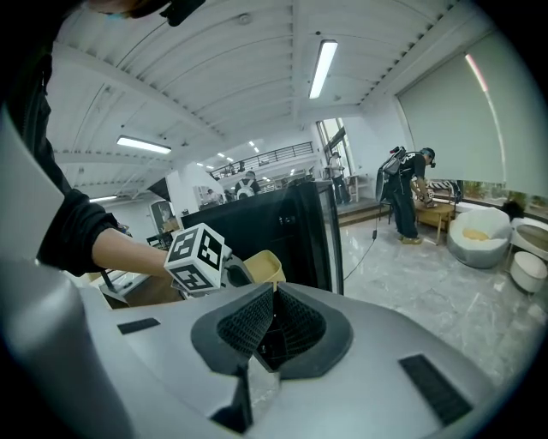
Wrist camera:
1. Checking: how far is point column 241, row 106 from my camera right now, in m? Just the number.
2.1
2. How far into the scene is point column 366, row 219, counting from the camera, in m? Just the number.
2.7
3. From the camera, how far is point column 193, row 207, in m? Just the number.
3.6
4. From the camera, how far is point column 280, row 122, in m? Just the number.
2.9
